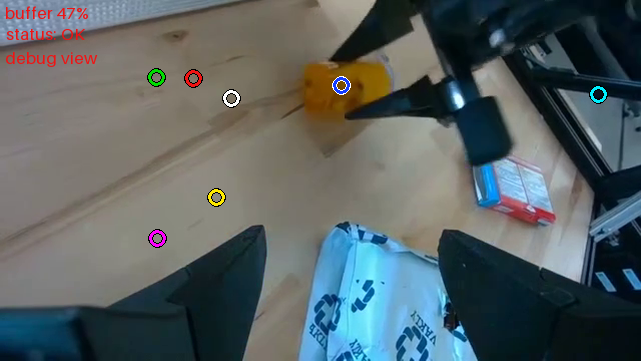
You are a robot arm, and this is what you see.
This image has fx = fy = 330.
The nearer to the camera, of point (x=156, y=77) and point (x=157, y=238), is point (x=157, y=238).
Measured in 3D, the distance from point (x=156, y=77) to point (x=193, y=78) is 1.0 inches.
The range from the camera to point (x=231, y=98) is 9.5 inches.
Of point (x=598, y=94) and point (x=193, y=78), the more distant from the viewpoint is point (x=598, y=94).
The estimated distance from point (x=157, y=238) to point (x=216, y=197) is 1.7 inches.
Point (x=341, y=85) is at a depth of 9.6 inches.
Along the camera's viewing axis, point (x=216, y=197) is 8.3 inches out.
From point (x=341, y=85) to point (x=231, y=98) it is 3.2 inches.
